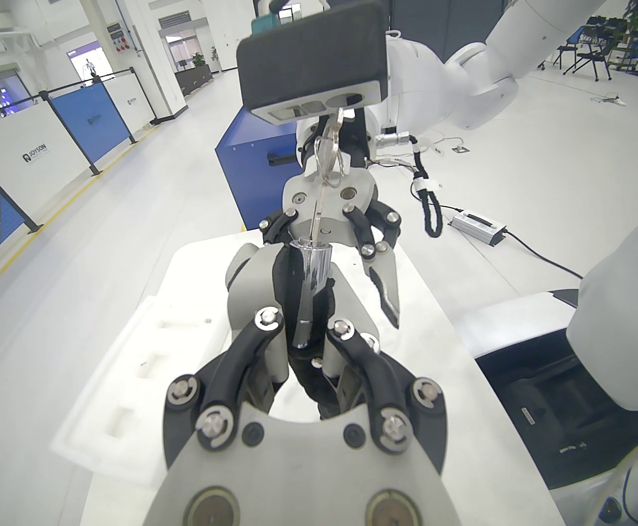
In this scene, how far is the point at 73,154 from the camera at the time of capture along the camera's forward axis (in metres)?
3.110

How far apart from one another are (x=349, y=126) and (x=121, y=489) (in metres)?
0.529

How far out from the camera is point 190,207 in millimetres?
2200

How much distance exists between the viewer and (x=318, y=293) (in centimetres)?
10.8

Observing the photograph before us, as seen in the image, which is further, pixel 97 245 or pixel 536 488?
pixel 97 245

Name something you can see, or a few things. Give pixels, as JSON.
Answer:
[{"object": "black sleeved cable", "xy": [430, 214]}]

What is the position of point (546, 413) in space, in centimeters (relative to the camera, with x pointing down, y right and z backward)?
(35.8, 59.4, -53.4)

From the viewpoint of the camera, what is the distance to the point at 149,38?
4.189 meters

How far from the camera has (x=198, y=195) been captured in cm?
235.5

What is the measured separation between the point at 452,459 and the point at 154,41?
275.44 inches

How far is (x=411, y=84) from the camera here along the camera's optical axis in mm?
230

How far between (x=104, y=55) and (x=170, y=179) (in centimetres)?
368.6

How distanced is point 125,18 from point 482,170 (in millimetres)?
6015

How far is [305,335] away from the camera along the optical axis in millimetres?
109

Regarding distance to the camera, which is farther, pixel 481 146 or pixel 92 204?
pixel 92 204

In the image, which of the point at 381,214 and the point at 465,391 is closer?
the point at 381,214

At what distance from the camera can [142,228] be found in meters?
2.064

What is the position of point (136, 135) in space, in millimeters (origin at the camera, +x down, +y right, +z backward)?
(-2741, -3480, -4716)
